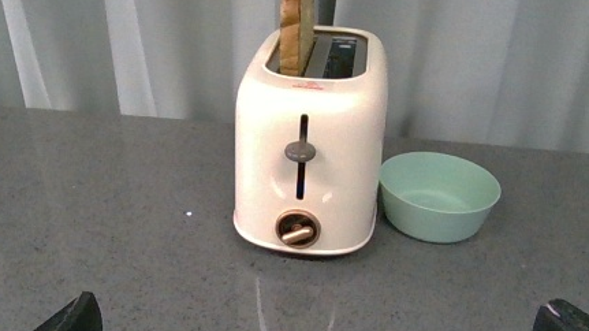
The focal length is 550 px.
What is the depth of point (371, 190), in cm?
47.6
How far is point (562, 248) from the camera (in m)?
0.53
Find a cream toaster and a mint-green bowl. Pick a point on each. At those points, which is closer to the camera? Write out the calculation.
Cream toaster: pixel (309, 130), depth: about 42.9 cm
Mint-green bowl: pixel (463, 196), depth: about 58.3 cm
Compare the depths: 42.9 < 58.3
Closer to the camera: cream toaster
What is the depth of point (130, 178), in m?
0.64
